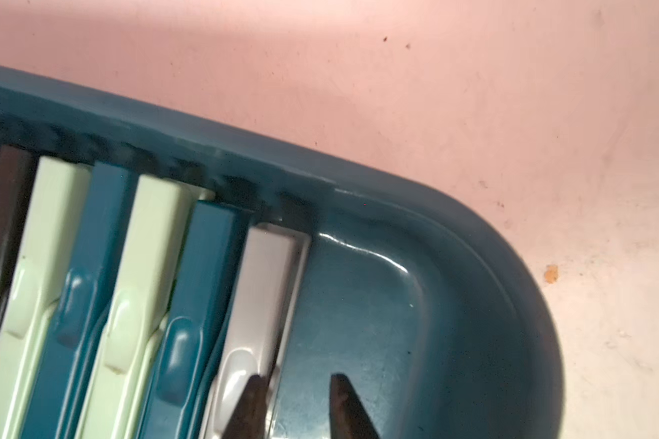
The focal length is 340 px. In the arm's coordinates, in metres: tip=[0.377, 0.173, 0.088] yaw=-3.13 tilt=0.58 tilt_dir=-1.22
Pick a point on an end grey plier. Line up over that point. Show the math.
End grey plier: at (264, 298)
Going straight down, the gripper lands at: (331, 324)
Error right in the picture ≈ -0.026 m
Error up in the picture ≈ 0.016 m
Picture right, in the arm's axes = (cos(yaw), sin(yaw)) = (cos(-3.13), sin(-3.13)) = (-1.000, -0.012)
Picture up, in the arm's axes = (-sin(yaw), cos(yaw)) = (0.012, -1.000)
Move = error right * picture right + error up * picture up = -0.026 * (-1.000, -0.012) + 0.016 * (0.012, -1.000) = (0.026, -0.016) m
New position = tip + move = (0.377, 0.173) + (0.026, -0.016) = (0.403, 0.157) m
Length of the move = sqrt(0.026^2 + (-0.016)^2) = 0.031 m
Already lined up (within 0.02 m)? 0.031 >= 0.02, so no
